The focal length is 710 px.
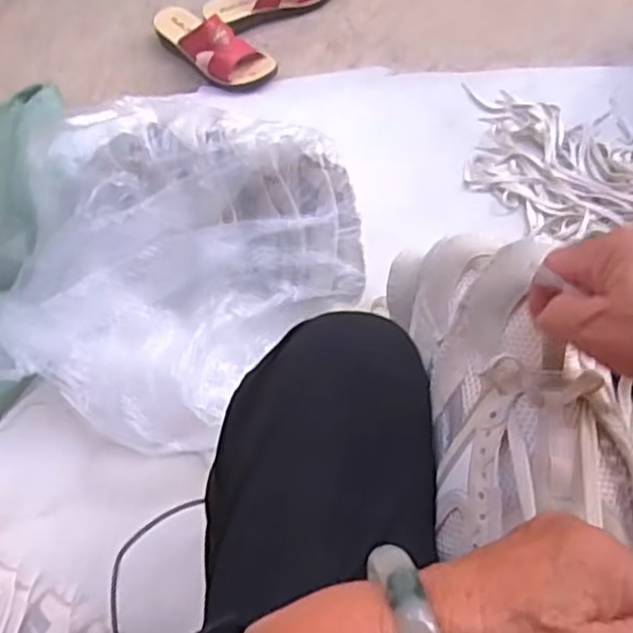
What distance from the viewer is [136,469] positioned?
859 millimetres

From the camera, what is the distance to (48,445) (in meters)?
0.875

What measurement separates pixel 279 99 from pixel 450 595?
93.5cm

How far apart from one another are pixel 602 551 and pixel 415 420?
164 millimetres

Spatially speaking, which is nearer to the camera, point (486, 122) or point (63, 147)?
point (63, 147)

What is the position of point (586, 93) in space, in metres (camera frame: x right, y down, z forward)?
(0.408, -0.336, 1.063)

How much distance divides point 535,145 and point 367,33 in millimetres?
350

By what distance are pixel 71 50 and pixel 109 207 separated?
1.599 feet

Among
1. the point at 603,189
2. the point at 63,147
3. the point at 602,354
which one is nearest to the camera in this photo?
the point at 602,354

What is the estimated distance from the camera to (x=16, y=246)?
0.908 m

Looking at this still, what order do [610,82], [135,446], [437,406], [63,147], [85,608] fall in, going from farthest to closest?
[610,82], [63,147], [135,446], [85,608], [437,406]

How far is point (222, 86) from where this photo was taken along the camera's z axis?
109.1 centimetres

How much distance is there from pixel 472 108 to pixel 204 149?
432 millimetres

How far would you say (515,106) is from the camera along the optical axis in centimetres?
104.8

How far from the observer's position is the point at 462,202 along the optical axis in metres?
0.978

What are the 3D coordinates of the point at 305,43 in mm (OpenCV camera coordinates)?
(-18, -445, 1145)

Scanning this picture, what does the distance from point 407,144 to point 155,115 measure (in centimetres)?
36.4

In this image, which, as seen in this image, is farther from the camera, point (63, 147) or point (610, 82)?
point (610, 82)

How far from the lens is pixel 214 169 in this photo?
84.5 cm

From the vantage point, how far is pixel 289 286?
0.814m

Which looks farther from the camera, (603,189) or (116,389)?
(603,189)

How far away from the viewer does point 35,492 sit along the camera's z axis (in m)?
0.849

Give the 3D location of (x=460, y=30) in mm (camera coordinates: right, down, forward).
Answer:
(235, -467, 1149)
